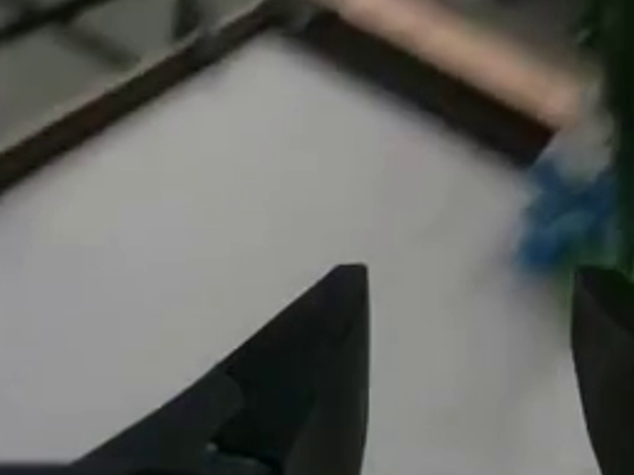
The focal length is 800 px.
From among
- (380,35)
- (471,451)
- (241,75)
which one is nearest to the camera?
(471,451)

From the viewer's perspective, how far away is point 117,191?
575 mm

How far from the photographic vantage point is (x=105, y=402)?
0.465 m

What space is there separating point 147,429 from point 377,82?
0.677 metres

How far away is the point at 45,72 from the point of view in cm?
199.0

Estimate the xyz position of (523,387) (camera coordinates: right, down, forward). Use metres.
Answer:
(0.137, 0.098, 0.526)

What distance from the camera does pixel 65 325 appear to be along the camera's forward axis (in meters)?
0.494

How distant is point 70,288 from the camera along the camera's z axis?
1.683 feet

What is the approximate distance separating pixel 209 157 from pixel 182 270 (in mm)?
114

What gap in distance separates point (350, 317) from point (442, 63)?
0.710 m

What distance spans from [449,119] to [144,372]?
14.21 inches

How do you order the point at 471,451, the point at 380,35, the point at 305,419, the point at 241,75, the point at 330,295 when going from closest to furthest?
the point at 305,419 → the point at 330,295 → the point at 471,451 → the point at 241,75 → the point at 380,35

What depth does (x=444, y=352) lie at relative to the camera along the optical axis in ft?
1.747

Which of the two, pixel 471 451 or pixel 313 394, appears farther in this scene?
pixel 471 451

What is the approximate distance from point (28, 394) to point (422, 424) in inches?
8.78

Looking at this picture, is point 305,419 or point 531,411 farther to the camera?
point 531,411

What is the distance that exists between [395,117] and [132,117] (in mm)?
223

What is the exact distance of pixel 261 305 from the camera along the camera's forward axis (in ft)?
1.745

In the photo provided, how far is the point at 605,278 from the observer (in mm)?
99

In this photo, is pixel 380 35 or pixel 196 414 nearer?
pixel 196 414

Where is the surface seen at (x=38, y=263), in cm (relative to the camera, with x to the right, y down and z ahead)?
(-17.0, 1.5, 52.0)

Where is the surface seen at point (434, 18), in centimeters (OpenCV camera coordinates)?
(12.5, -23.3, 82.9)

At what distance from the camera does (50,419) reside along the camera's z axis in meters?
0.453
